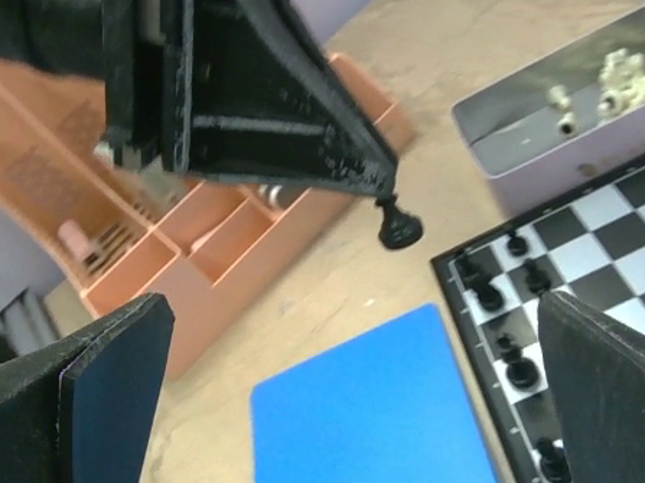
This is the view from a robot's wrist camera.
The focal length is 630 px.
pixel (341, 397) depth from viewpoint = 44.1cm
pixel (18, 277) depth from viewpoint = 78.3cm
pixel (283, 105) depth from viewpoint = 22.7cm
